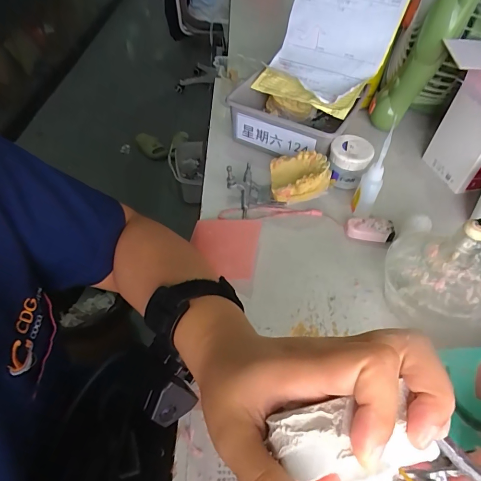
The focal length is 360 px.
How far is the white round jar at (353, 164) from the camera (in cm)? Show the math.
Edge pixels: (351, 134), (351, 189)
True span ≈ 6.7 cm
Span in pixels = 189 − 134 = 55 px
Depth = focal length × true span ÷ span in pixels = 360 × 6.7 ÷ 55 = 43.9 cm
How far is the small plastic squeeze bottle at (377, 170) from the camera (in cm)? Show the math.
Edge pixels: (395, 120), (352, 214)
True span ≈ 11.2 cm
Span in pixels = √((395 − 352)² + (214 − 120)²) = 103 px
Depth = focal length × true span ÷ span in pixels = 360 × 11.2 ÷ 103 = 39.1 cm
